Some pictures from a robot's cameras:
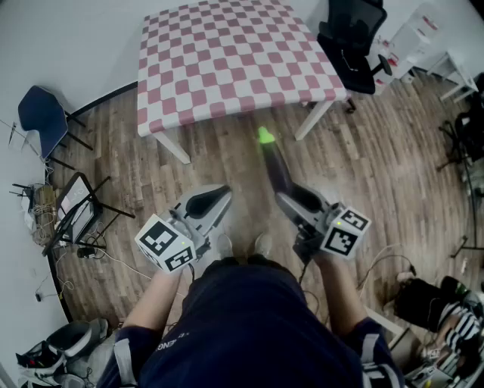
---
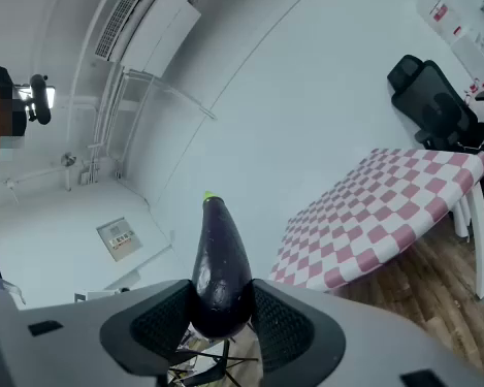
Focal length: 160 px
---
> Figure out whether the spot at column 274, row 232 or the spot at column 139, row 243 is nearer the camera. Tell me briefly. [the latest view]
The spot at column 274, row 232.
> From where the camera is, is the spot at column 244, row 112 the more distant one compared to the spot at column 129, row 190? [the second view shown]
no
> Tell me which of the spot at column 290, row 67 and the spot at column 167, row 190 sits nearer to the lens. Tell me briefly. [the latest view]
Should be the spot at column 290, row 67.
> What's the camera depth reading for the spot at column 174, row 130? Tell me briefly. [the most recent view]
I'd say 1.73 m.
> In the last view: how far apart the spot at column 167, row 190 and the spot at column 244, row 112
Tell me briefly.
Estimated: 1.42 m.
